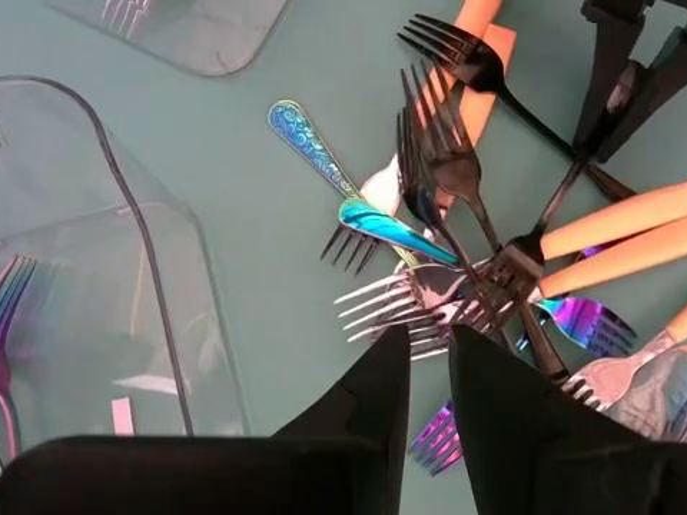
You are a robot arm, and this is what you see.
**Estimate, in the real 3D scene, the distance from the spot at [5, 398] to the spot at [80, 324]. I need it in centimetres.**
roughly 5.1cm

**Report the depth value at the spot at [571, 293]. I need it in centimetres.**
roughly 24.2cm

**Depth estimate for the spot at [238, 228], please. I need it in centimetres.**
roughly 26.2cm

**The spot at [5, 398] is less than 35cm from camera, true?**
yes

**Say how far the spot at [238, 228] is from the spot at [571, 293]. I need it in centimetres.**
roughly 18.6cm

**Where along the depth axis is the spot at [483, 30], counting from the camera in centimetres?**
roughly 25.9cm

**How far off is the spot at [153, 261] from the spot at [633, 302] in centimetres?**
roughly 26.4cm

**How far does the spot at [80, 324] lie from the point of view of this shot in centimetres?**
roughly 26.0cm

